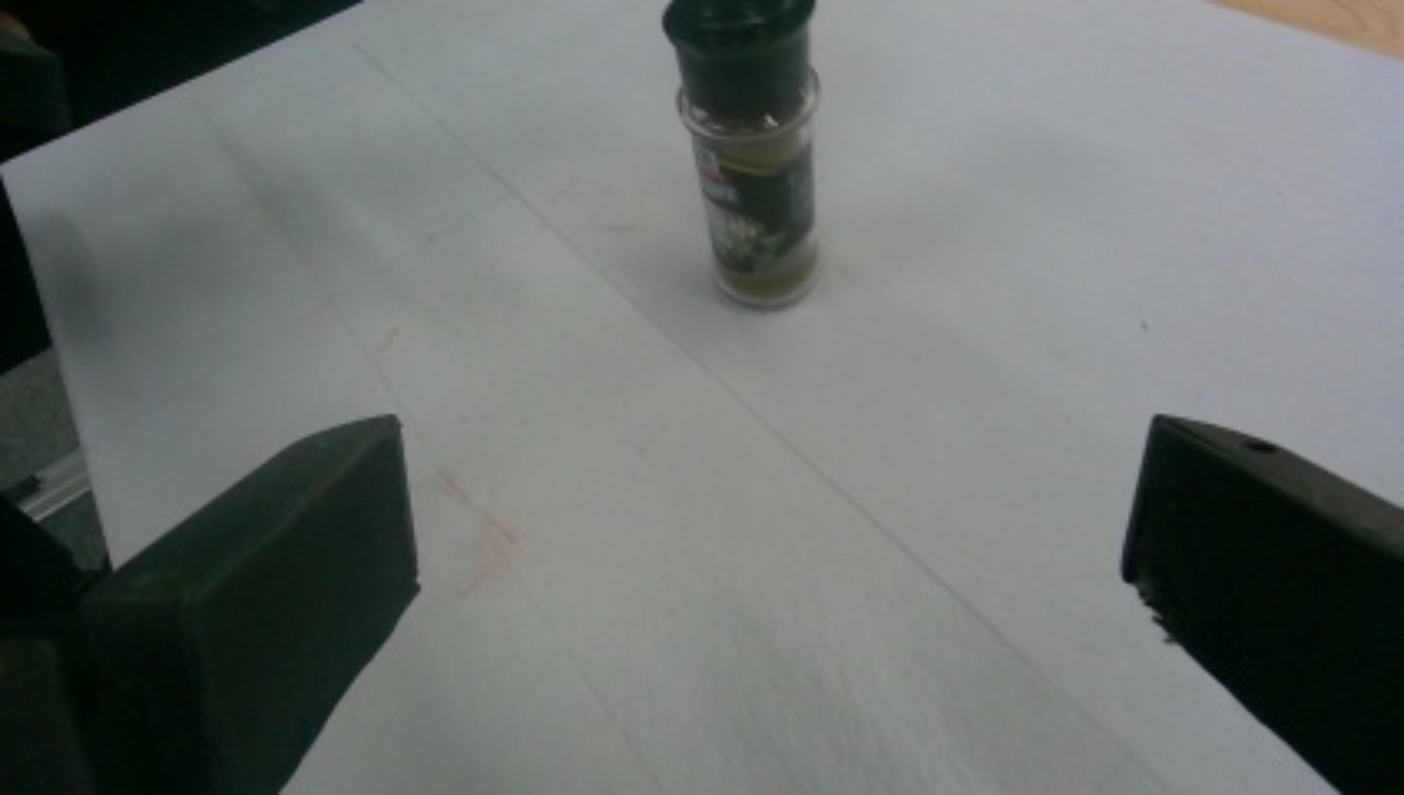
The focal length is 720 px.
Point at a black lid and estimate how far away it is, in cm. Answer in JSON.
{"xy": [740, 41], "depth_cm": 18.3}
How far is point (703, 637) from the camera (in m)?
0.202
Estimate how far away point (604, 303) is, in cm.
28.0
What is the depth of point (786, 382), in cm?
24.6
